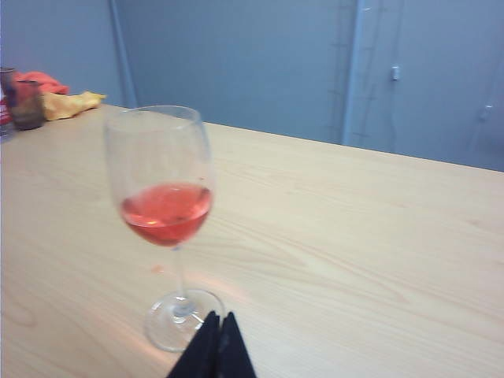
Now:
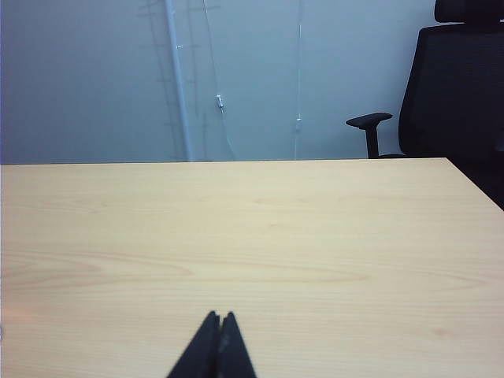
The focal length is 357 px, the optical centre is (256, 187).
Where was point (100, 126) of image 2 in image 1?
[266, 85]
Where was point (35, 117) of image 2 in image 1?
[212, 69]
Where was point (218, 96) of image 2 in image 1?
[394, 68]
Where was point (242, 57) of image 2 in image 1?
[436, 25]
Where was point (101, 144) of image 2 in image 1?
[263, 102]
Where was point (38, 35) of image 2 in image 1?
out of view
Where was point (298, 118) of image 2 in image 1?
[488, 105]
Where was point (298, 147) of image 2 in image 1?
[477, 139]
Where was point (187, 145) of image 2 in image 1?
[347, 116]
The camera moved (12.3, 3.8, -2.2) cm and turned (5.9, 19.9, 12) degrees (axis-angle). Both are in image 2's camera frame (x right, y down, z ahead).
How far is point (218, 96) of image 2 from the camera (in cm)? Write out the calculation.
Match in image 1: (394, 68)
Lens distortion: small
Corrected for the turn = (394, 68) rotated by (-5.9, -19.9, -12) degrees = (241, 102)
Parallax in x = 241 − 218 = 23 px
Pixels from centre = 241 − 256 = -15 px
Depth = (focal length × move right − pixels from centre × move ahead) ÷ parallax = (357 × 12.3 − (-15) × (-2.2)) ÷ 23 = (4391.1 − 33) ÷ 23 = 4358.1 ÷ 23 = 189.5 cm
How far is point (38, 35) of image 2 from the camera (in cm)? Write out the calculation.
Match in image 1: out of view, so can't triangulate
Estimated depth ≈ 186.9 cm
